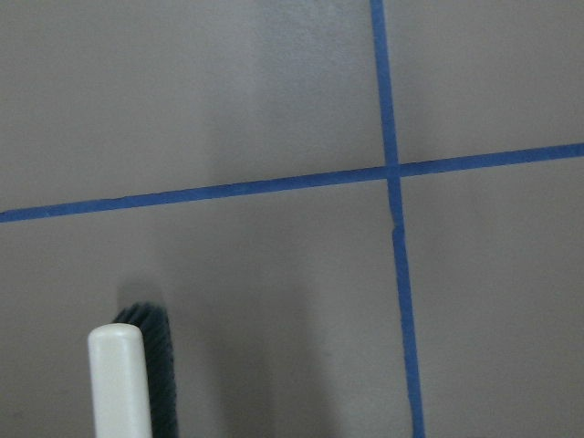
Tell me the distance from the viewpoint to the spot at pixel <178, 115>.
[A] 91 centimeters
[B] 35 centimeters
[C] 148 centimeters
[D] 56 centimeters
B
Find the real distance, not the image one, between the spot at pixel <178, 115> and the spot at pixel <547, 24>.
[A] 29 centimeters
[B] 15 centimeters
A
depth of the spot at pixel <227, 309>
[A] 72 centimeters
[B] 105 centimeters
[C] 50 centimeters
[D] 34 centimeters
D
